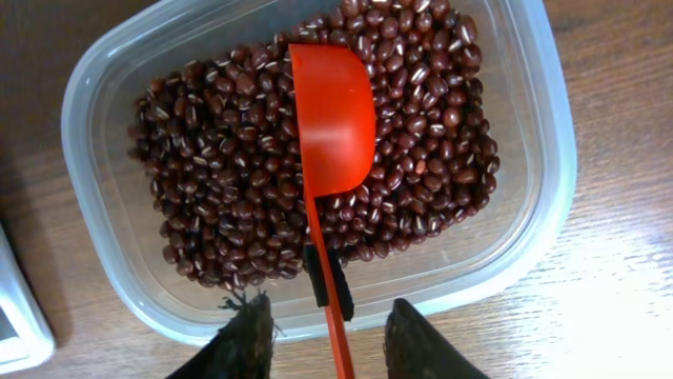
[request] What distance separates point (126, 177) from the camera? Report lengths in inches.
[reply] 5.3 inches
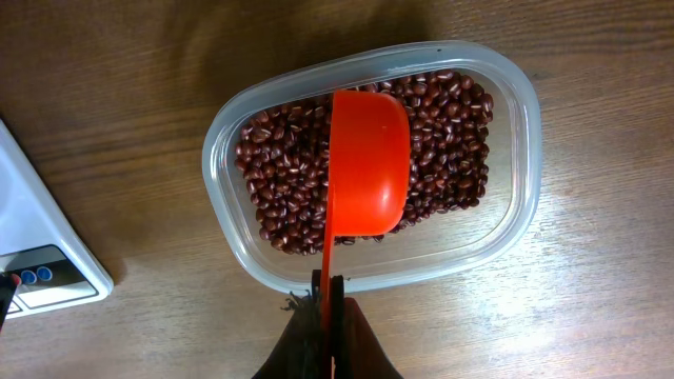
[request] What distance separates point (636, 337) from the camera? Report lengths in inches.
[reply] 11.7 inches
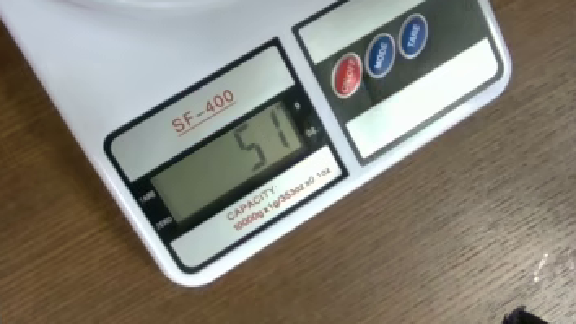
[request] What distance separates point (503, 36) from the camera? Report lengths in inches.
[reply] 8.7 inches
